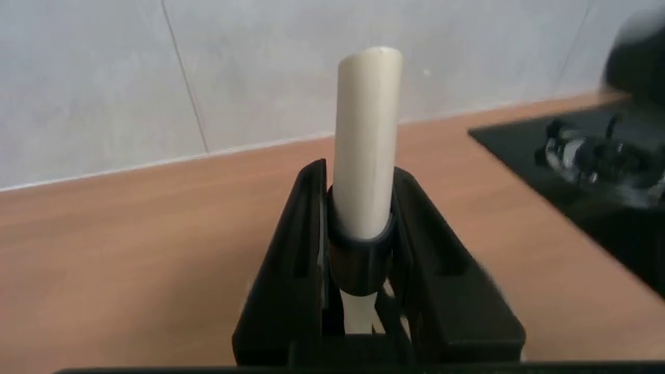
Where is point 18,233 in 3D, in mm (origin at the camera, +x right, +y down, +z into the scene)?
(-443, 59, 475)

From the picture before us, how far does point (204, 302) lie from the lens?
1.307 feet

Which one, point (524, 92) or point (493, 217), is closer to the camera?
point (493, 217)

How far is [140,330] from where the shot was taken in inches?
14.59

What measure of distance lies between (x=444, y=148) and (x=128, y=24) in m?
0.57

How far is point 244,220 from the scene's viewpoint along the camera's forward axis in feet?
1.64

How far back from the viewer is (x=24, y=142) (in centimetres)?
55.9

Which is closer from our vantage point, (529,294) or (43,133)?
(529,294)

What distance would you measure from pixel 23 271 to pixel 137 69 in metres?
0.33

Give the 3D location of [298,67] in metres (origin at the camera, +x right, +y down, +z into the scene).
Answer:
(-0.060, -0.226, 0.616)

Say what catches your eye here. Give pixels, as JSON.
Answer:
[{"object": "cream-handled utensil", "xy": [366, 135]}]

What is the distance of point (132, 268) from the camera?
0.43 m

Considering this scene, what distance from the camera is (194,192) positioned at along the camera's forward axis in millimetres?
548

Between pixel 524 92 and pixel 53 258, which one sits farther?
pixel 524 92

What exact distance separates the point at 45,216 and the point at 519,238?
698mm

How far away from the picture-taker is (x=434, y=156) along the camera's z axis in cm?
64.7

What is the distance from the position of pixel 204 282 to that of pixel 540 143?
2.148 feet

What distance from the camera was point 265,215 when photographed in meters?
0.51
